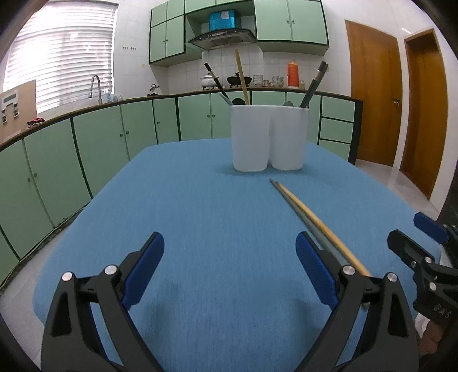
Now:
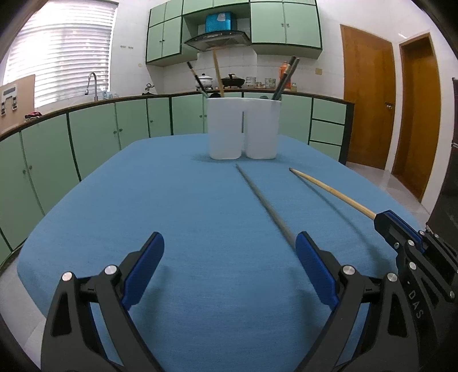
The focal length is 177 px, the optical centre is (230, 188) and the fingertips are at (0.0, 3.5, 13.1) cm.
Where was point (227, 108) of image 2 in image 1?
[253, 116]
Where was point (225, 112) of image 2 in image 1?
[251, 121]
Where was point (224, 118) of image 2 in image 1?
[250, 127]
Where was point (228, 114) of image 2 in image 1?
[254, 123]
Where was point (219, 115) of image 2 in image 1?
[244, 124]
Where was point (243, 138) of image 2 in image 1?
[269, 148]
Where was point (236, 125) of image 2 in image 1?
[262, 134]
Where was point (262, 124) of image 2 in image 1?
[292, 134]
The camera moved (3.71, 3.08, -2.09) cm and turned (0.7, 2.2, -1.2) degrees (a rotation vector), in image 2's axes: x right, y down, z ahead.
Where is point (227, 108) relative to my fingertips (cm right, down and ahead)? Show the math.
Match in image 1: (253, 116)
Lens distortion: too large to triangulate
Depth ≈ 30.3 cm
Right of the camera ≈ -0.4 cm
Down from the camera ≈ -14.9 cm
Offset = (right, down, depth) - fingertips = (-0.4, -14.9, 30.3) - (0.0, 3.5, 13.1) = (-0.4, -18.4, 17.2) cm
Between the fingers? no
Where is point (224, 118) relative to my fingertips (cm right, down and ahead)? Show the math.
Match in image 1: (250, 127)
Lens distortion: too large to triangulate
Depth ≈ 31.3 cm
Right of the camera ≈ -1.0 cm
Down from the camera ≈ -13.1 cm
Offset = (right, down, depth) - fingertips = (-1.0, -13.1, 31.3) - (0.0, 3.5, 13.1) = (-1.0, -16.6, 18.2) cm
Between the fingers? no
